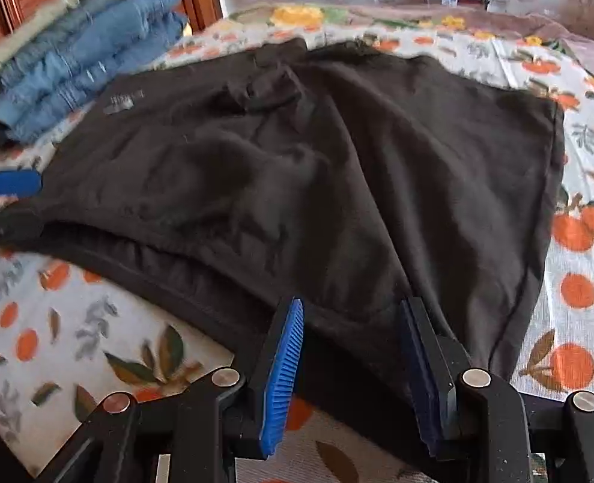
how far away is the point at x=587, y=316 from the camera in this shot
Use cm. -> 12.7 centimetres, roughly.
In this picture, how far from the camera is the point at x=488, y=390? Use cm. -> About 6.8 centimetres.
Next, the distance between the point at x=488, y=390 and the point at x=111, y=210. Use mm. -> Looks like 220 millimetres.
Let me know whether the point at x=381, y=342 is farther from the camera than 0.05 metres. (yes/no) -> yes
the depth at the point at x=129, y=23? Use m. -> Close to 0.358 metres.
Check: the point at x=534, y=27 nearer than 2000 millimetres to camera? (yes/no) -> yes
